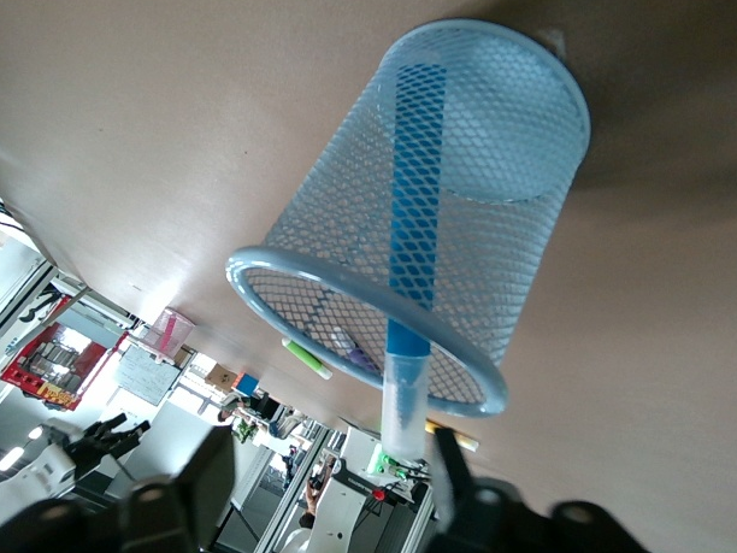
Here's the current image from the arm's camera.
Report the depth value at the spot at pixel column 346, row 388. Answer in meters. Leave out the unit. 0.836
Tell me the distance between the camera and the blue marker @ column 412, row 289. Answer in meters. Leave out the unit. 0.104
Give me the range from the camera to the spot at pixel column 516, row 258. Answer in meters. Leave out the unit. 0.120
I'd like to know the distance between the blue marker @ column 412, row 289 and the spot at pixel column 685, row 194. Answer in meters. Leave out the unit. 0.111
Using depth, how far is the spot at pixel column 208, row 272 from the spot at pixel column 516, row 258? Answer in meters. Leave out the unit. 0.512
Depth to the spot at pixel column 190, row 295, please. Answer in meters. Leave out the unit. 0.770
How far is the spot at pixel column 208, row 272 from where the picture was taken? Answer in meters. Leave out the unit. 0.575
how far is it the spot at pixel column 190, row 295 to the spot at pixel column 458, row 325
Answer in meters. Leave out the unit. 0.735
